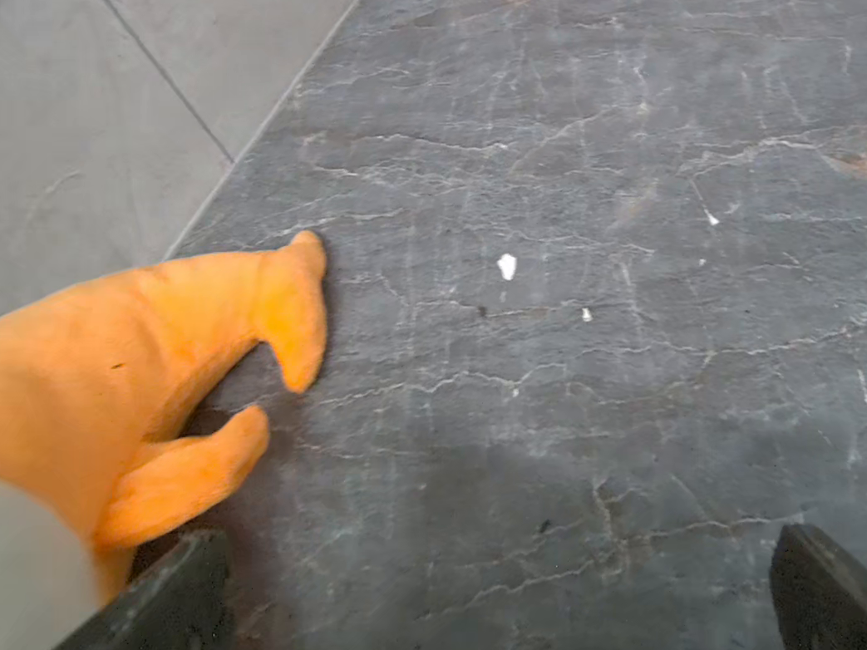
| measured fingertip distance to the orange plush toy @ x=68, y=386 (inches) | 4.7 |
